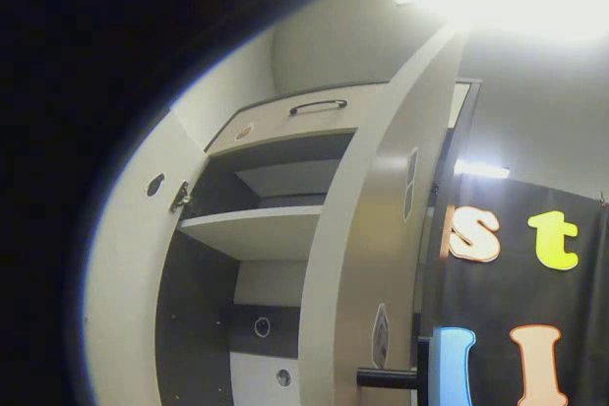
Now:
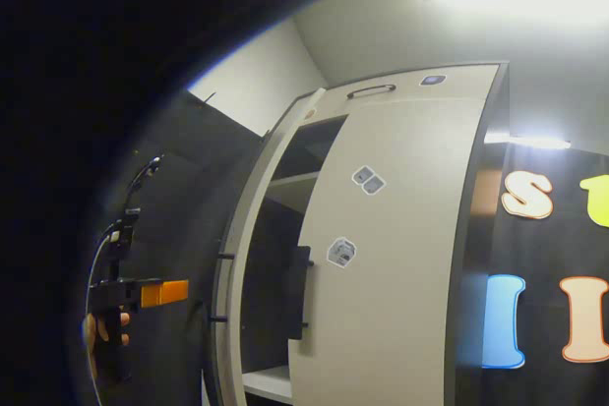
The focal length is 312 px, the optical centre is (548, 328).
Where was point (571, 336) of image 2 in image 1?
[525, 388]
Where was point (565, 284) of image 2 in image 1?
[516, 334]
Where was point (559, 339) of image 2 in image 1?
[513, 392]
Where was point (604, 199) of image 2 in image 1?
[553, 237]
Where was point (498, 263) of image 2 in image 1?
[445, 313]
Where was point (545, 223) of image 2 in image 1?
[492, 266]
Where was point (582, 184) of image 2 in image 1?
[531, 221]
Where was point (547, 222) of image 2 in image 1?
[494, 265]
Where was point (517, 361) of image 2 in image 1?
out of view
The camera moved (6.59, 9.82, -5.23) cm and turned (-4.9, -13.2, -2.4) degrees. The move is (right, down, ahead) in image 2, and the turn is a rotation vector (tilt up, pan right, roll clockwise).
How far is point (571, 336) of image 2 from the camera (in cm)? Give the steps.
Same point in image 1: (525, 388)
Lens distortion: too large to triangulate
Depth by eye ≈ 101.1 cm
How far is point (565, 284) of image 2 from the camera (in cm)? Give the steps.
Same point in image 1: (516, 334)
Lens distortion: too large to triangulate
Depth by eye ≈ 102.5 cm
